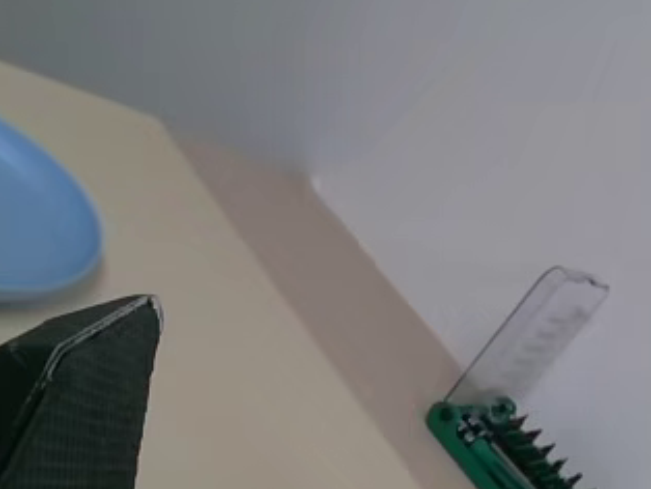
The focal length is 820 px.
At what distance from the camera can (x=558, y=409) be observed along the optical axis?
683 millimetres

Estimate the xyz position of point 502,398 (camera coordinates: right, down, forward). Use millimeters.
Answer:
(149, 130, 680)

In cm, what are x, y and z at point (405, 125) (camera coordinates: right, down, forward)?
(8.1, -12.0, 83.0)

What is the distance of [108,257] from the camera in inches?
20.57

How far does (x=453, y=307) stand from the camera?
76.7 centimetres

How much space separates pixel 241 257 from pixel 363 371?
13.1 cm

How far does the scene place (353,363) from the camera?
2.048 ft

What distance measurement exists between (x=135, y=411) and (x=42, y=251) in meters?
0.40

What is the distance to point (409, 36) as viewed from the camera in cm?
84.0

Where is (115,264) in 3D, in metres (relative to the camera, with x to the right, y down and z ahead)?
(-0.132, 0.013, 0.523)

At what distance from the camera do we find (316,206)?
86.5 cm

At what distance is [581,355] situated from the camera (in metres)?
0.68

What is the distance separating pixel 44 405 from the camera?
0.07 metres

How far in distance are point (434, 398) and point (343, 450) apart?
173 mm

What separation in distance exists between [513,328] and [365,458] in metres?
0.17

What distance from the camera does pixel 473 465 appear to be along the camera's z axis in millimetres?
591

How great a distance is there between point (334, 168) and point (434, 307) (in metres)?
0.20
